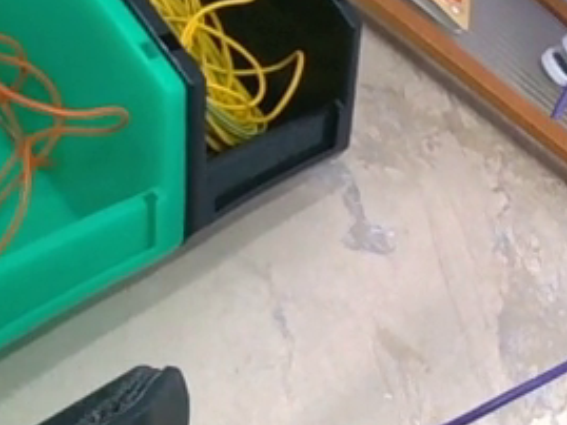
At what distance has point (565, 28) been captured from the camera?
706 millimetres

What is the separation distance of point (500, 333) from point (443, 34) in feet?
0.65

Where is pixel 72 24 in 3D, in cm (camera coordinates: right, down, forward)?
(-7.1, -6.5, 33.2)

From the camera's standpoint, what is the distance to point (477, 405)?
45.0 centimetres

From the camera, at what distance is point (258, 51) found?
43.8cm

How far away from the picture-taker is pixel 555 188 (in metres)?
0.60

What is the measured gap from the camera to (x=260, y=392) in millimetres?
379

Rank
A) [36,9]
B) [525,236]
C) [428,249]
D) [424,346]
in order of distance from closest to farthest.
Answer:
1. [36,9]
2. [424,346]
3. [428,249]
4. [525,236]

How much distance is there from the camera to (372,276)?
17.84 inches

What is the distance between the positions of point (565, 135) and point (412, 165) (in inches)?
5.77

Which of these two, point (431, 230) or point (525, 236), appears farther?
point (525, 236)

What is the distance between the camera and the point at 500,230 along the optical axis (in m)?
0.54

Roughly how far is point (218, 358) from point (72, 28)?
5.47 inches

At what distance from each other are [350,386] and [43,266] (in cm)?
16.4

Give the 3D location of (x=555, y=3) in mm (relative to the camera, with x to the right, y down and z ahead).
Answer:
(219, -169, 707)

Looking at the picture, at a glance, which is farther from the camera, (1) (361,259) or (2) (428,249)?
(2) (428,249)

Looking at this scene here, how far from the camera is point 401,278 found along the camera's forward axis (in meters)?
0.47
